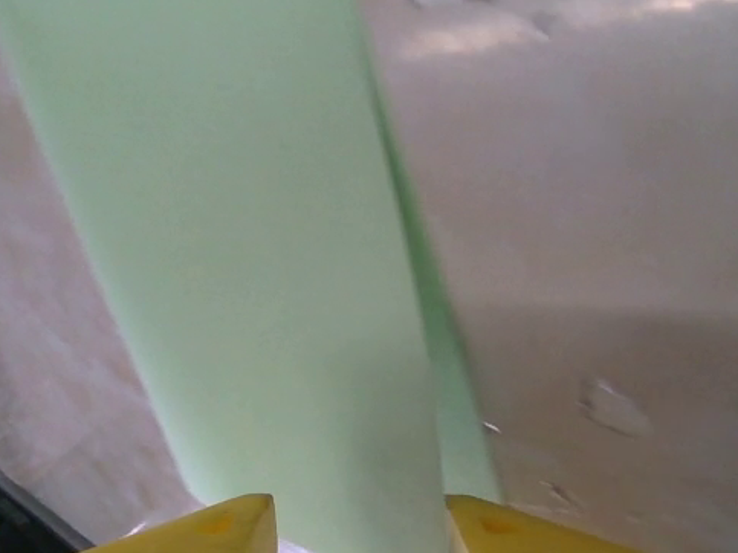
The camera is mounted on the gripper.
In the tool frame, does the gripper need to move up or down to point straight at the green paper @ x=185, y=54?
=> up
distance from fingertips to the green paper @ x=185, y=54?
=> 8.0 centimeters
